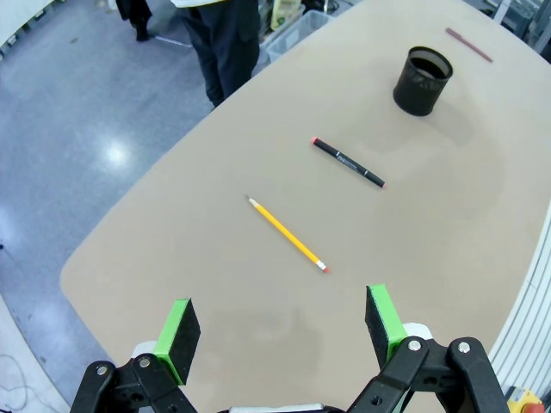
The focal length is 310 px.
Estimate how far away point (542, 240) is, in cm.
54.6
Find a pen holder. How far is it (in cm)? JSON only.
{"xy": [424, 95], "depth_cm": 45.6}
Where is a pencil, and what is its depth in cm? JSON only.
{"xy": [256, 206], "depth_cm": 45.1}
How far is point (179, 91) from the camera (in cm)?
173.2
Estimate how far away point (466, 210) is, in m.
0.444
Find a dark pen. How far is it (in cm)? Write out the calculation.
Location: (316, 141)
Edges: (312, 138), (385, 185)
Apparent span = √((385 - 312)² + (185 - 138)²) = 87 px
Physical span ≈ 13.6 cm
Distance = focal length × physical span / apparent span = 310 × 13.6 / 87 = 48.5 cm
